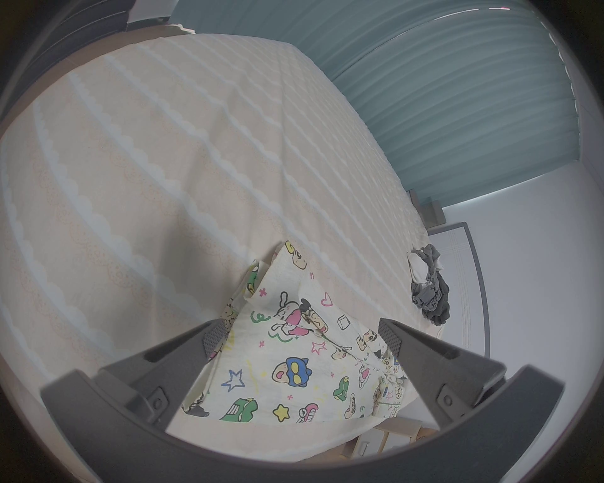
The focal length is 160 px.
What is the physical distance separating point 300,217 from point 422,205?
2.054 m

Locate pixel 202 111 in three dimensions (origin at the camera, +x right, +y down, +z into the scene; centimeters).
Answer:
(-14.6, -19.2, 17.7)

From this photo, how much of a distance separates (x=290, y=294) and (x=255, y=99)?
36.3 cm

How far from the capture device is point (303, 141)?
32.6 cm

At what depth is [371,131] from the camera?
1.141 meters

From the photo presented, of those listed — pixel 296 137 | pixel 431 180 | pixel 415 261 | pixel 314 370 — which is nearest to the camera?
pixel 314 370

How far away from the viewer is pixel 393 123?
40.04 inches

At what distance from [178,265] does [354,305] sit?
30.0 cm

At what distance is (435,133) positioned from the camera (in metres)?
0.939

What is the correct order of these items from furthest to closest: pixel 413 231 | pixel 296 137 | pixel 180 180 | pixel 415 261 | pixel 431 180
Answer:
1. pixel 431 180
2. pixel 413 231
3. pixel 415 261
4. pixel 296 137
5. pixel 180 180

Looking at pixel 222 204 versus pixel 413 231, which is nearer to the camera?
pixel 222 204

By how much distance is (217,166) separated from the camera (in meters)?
0.180

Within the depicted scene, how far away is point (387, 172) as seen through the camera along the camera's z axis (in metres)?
0.855

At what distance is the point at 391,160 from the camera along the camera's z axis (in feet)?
4.241

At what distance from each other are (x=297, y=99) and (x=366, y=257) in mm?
475

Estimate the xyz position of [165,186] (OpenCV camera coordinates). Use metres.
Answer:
(-0.141, -0.057, 0.134)

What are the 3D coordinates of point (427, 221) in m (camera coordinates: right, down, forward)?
(1.384, -0.219, 1.511)

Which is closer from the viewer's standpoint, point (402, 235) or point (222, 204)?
point (222, 204)

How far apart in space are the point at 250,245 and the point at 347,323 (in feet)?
0.632

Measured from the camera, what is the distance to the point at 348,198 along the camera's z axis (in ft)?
1.297

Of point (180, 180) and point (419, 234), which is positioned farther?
point (419, 234)

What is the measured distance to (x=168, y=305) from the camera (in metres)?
0.115

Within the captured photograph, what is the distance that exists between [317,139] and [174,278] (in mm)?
415
